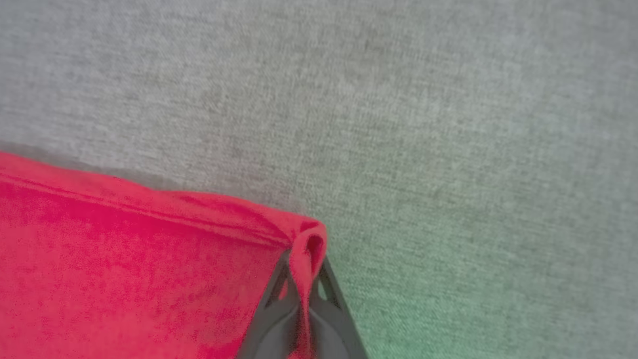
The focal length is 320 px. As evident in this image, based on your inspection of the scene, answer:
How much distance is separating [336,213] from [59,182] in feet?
0.283

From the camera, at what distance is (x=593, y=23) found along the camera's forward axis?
0.116 m

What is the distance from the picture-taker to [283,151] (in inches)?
4.15

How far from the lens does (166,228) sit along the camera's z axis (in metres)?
0.095

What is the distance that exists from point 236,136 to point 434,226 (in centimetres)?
7.0

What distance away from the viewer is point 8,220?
0.306ft

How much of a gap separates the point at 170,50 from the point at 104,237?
0.065 meters

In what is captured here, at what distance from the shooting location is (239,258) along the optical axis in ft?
0.312

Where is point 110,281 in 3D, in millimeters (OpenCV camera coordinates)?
(-64, 31, 93)

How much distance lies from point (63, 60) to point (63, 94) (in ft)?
0.041

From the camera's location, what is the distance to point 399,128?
4.25 inches

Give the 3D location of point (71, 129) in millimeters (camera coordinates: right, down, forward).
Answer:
(-83, -17, 103)

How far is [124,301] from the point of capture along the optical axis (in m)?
0.092

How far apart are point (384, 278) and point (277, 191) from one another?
45 mm

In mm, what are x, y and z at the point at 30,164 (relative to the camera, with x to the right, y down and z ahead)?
(-90, -5, 94)

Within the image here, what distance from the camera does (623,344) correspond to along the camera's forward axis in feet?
0.350

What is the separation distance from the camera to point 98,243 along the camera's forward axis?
94 millimetres
